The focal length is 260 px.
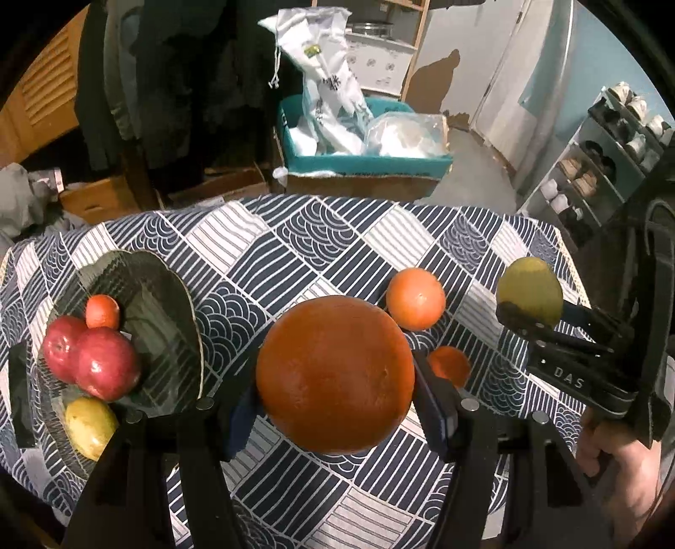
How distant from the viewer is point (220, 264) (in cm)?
24.8

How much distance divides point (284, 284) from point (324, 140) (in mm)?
359

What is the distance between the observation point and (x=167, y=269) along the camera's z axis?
0.195 meters

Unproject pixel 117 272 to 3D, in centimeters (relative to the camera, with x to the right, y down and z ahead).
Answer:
(-25.8, -1.5, 22.5)

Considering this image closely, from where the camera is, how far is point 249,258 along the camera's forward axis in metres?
0.252

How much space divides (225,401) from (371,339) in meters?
0.053

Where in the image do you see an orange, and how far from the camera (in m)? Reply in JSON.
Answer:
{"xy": [333, 372], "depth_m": 0.079}

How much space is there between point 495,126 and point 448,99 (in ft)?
1.243

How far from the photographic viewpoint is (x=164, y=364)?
0.204 meters

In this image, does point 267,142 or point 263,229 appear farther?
point 267,142

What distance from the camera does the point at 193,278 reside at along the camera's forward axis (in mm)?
241

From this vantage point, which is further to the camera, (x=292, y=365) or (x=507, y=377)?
(x=507, y=377)

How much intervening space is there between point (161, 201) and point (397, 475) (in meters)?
0.933

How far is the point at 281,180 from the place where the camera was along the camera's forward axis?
17.19 inches

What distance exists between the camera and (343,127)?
453 millimetres

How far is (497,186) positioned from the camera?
1.170 m

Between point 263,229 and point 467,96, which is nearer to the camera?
point 263,229

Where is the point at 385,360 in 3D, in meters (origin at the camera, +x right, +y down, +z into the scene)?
(0.017, 0.025, 0.084)
